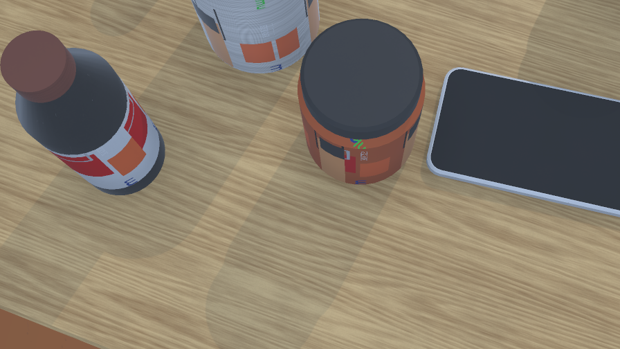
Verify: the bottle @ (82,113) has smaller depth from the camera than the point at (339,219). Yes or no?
Yes
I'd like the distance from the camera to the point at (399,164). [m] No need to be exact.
0.45 meters
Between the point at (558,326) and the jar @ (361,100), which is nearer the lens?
The jar @ (361,100)
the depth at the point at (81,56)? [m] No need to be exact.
0.37 meters
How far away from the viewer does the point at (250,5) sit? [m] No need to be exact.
0.40 meters
